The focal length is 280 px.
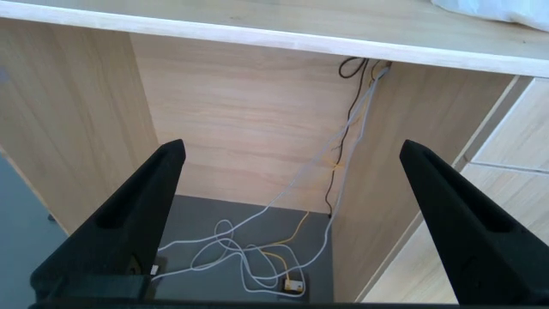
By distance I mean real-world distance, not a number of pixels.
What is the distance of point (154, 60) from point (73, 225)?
0.516 metres

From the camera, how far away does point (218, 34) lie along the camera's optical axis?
31.2 cm

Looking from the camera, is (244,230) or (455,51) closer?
(455,51)

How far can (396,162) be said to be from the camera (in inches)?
26.18

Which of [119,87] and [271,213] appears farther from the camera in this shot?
[271,213]

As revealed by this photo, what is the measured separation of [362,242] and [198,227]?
0.704 meters

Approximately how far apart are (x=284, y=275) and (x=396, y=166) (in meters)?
0.671

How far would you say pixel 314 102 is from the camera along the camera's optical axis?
94.1 cm

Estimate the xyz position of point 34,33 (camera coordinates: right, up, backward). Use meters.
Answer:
(-0.462, 0.243, -0.556)

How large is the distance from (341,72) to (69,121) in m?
0.725

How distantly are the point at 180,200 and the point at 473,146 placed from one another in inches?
46.22

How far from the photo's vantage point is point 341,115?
963 millimetres

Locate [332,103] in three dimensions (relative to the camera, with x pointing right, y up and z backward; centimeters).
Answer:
(18.3, 18.1, -93.7)

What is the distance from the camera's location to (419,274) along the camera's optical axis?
640 mm

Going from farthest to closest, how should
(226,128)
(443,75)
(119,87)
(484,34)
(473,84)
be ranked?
1. (226,128)
2. (119,87)
3. (443,75)
4. (473,84)
5. (484,34)

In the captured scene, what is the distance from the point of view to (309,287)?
3.594ft

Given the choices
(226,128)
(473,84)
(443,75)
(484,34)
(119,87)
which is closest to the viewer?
(484,34)

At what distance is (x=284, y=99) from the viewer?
3.094 ft

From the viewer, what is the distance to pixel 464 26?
36.5 cm

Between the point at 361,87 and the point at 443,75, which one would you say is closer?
the point at 443,75

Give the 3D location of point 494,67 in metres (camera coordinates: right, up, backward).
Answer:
(0.229, 0.097, -0.305)

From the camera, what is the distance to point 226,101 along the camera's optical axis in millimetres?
968

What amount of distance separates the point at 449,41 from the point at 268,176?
36.57 inches
